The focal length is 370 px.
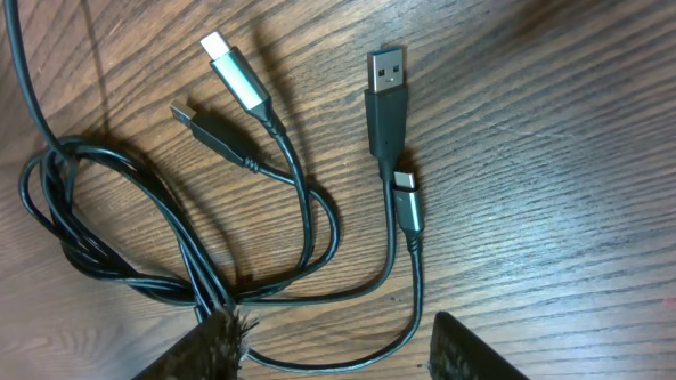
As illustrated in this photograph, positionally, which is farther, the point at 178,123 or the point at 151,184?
the point at 151,184

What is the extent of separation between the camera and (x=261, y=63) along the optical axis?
0.148 m

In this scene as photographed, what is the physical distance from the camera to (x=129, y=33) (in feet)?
0.537

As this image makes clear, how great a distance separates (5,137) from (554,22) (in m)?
0.315

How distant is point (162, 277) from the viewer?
0.804 feet

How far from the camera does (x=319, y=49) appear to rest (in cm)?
13.7

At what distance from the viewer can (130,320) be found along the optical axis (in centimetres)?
32.9

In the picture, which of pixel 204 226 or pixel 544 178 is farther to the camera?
pixel 204 226

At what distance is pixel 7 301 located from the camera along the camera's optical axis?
0.429 meters

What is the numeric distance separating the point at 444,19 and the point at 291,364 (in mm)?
232

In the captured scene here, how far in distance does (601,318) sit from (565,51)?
11.3 cm

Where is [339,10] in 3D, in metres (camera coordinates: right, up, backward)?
(0.000, 0.061, -0.127)

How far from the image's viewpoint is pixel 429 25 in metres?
0.119

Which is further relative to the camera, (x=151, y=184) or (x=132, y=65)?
(x=151, y=184)

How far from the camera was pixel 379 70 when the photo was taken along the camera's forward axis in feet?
0.417

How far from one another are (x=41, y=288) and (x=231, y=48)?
1.238ft

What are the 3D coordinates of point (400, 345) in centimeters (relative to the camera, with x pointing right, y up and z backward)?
(3.5, -8.5, -20.2)

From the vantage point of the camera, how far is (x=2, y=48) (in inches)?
7.82

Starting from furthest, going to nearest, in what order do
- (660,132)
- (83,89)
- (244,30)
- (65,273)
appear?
1. (65,273)
2. (83,89)
3. (244,30)
4. (660,132)

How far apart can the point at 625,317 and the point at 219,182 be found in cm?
19.3

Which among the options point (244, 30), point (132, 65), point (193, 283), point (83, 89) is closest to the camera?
point (244, 30)

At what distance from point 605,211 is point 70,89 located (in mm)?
254

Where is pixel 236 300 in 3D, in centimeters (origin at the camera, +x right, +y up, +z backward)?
(-6.3, -6.8, -22.8)
